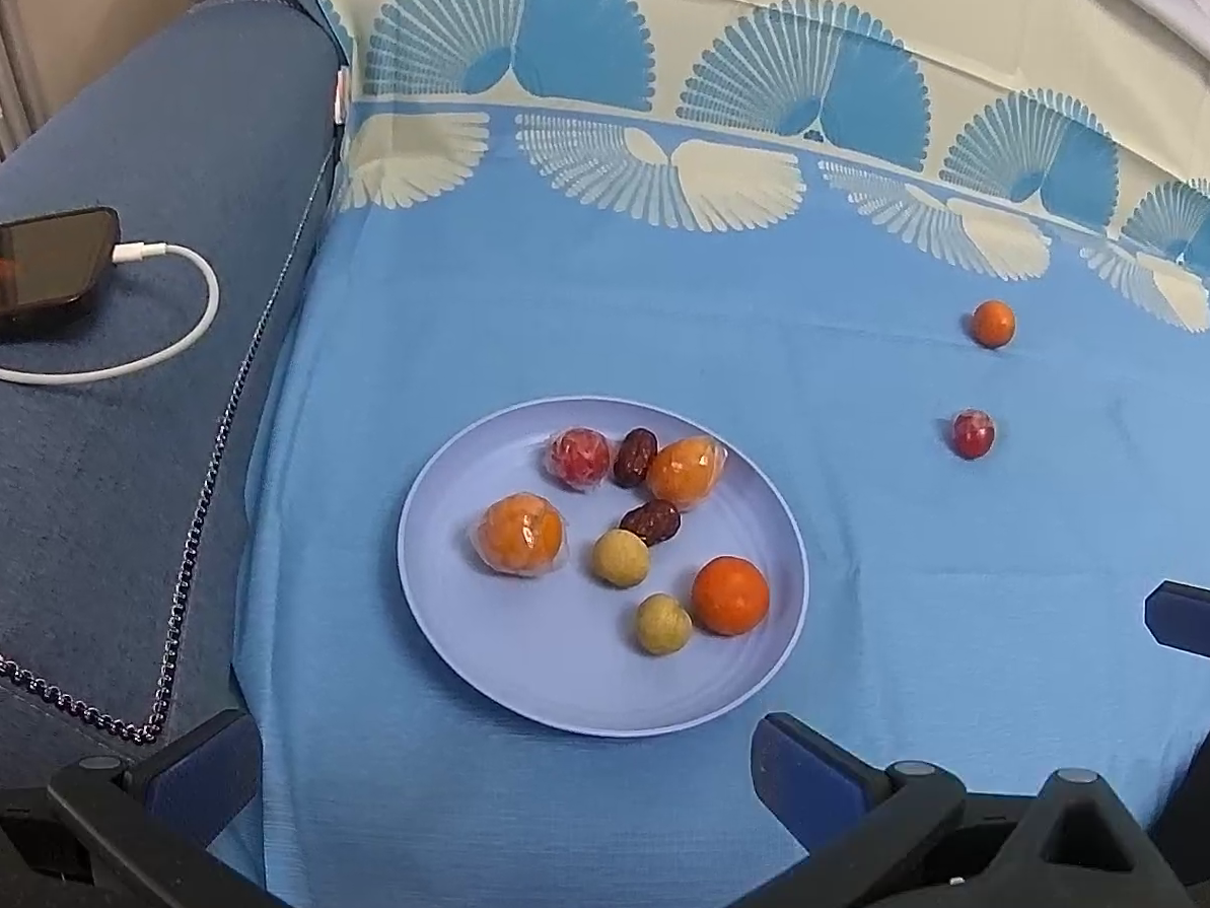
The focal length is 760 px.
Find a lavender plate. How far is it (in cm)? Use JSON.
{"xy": [547, 647], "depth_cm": 33.8}
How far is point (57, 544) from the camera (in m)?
0.225
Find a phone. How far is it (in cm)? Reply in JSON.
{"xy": [23, 277], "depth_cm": 24.0}
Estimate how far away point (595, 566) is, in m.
0.353
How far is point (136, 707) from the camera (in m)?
0.243
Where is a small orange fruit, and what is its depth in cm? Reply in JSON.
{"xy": [727, 592], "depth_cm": 33.3}
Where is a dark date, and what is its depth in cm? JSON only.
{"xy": [637, 450], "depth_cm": 39.1}
